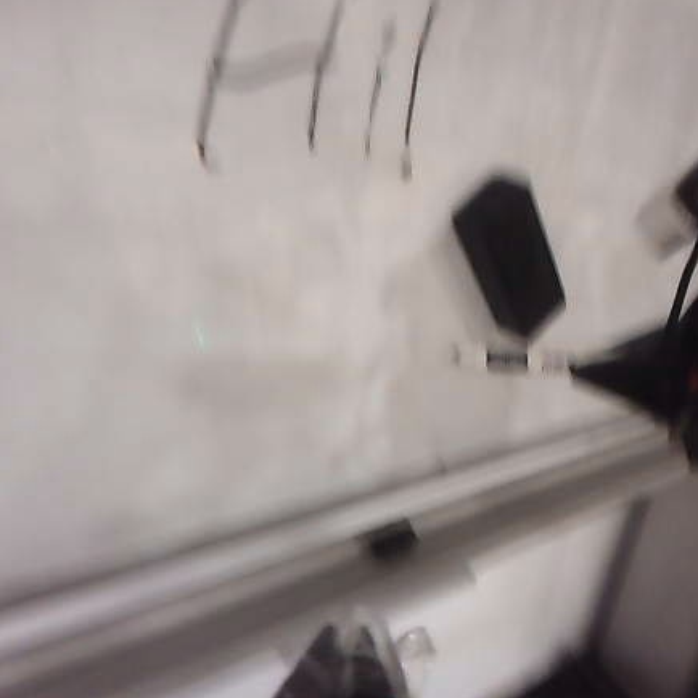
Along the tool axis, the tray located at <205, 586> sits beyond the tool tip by 26 cm.
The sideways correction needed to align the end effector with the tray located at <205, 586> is 12 cm to the left.
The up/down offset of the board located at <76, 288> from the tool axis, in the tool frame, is 5 cm down.
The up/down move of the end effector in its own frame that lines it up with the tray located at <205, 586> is 26 cm down.
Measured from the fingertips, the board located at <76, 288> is 28 cm away.
